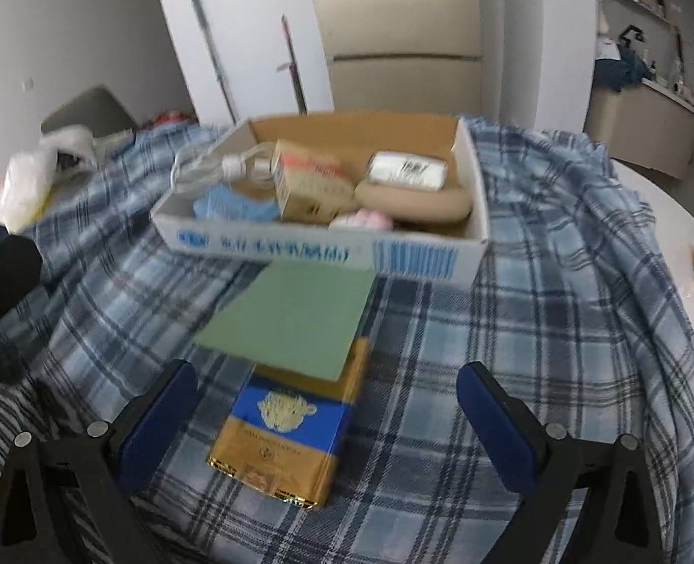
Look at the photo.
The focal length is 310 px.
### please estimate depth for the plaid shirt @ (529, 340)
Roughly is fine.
16 cm

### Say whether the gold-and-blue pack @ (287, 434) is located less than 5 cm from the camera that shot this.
No

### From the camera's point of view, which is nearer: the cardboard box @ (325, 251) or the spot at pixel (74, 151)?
The cardboard box @ (325, 251)

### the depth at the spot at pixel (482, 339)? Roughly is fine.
17 cm

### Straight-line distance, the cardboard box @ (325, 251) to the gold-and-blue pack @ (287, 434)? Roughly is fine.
11 cm

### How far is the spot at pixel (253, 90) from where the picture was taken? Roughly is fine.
139 cm

